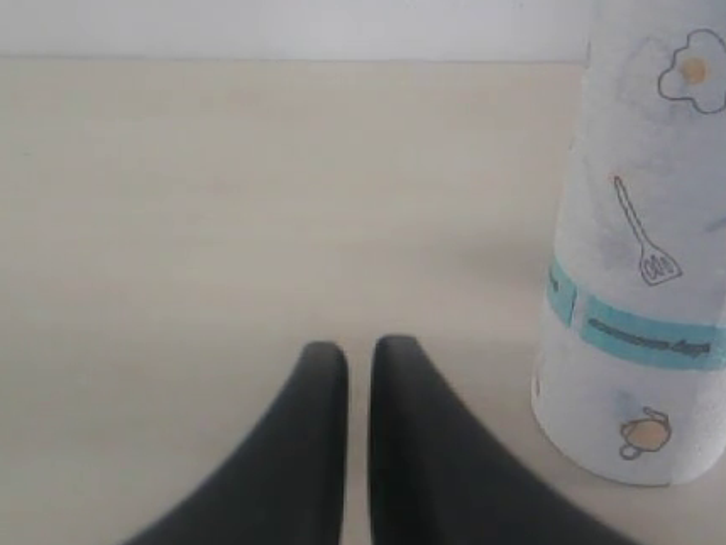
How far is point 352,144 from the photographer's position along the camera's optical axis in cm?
55.6

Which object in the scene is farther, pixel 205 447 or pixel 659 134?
pixel 205 447

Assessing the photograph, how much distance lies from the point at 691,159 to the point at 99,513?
242 mm

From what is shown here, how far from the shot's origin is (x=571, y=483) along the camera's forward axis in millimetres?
334

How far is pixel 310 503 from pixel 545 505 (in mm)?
21

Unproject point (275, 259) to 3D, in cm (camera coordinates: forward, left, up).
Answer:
(44.8, 4.7, 0.7)

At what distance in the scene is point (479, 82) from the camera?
0.645 m

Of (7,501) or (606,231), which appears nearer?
(606,231)

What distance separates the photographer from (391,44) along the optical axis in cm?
66.4

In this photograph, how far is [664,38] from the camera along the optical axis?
0.241m

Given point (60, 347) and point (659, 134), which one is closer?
point (659, 134)

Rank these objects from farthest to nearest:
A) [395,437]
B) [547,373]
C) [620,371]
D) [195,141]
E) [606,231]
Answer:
[195,141], [547,373], [620,371], [606,231], [395,437]

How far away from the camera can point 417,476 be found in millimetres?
81

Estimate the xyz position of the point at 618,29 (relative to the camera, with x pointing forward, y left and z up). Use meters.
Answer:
(0.254, -0.079, 0.075)

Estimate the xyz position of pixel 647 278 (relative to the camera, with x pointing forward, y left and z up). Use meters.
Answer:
(0.283, -0.096, -0.002)

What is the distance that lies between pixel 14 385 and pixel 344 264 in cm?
16.9

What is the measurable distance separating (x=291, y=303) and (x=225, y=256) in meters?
0.056

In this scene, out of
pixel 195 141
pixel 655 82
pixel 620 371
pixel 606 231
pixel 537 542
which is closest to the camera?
pixel 537 542

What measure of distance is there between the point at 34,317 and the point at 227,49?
1.091 feet

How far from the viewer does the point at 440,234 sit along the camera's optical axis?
1.544 ft

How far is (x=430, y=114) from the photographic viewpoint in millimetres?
596

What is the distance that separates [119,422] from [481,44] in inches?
17.47

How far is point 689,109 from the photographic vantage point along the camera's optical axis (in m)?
0.247
